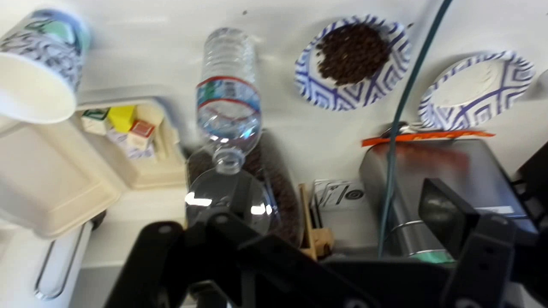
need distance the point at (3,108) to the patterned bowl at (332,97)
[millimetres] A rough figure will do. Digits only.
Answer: 381
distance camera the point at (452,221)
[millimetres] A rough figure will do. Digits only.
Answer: 131
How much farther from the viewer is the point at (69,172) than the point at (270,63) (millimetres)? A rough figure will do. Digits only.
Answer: 98
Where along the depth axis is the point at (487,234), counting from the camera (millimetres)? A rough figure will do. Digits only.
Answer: 104
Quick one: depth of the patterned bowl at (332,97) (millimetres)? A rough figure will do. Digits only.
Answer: 454
